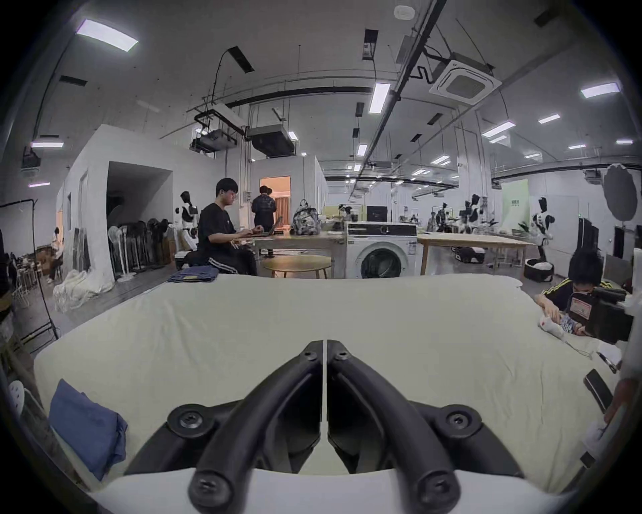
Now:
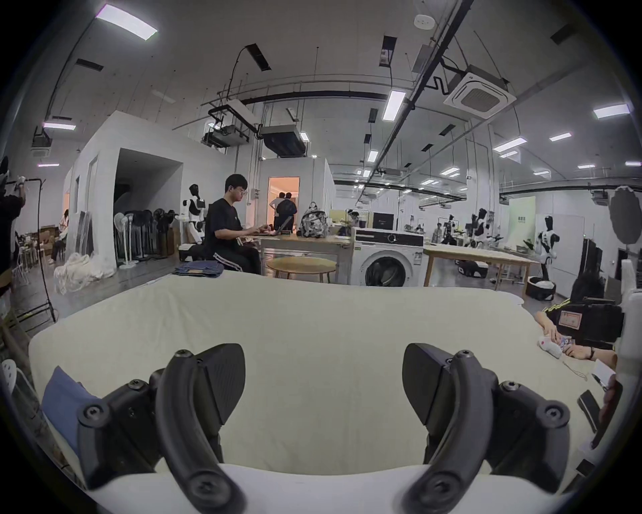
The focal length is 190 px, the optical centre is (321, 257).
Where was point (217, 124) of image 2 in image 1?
[204, 130]
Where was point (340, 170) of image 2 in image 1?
[331, 166]
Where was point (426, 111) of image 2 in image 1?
[412, 102]
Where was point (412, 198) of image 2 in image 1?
[405, 189]
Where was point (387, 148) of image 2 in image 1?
[376, 141]
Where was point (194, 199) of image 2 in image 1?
[186, 206]
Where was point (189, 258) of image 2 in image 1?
[185, 265]
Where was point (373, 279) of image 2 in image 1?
[369, 272]
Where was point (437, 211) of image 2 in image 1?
[430, 200]
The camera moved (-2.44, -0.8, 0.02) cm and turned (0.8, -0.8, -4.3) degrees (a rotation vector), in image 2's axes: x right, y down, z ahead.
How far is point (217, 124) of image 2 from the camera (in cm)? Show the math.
Match in image 1: (204, 130)
Lens distortion: too large to triangulate
Depth ≈ 422.2 cm
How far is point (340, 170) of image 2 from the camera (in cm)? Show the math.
Match in image 1: (331, 166)
Lens distortion: too large to triangulate
Depth ≈ 835.1 cm
